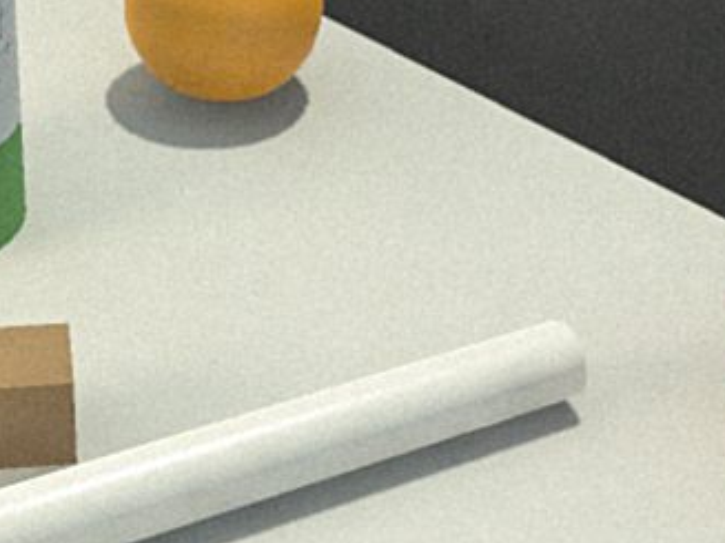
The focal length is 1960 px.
Looking through the camera, the point at [482, 76] is about 1081 mm away.
Relative to the camera, the cube near [21, 397] sits at a depth of 565 mm.
In this photo, of the point at [32, 400] and the point at [433, 87], the more distant one is the point at [433, 87].
As the crow flies, the cube near [21, 397] to the point at [668, 284] is 234 mm.
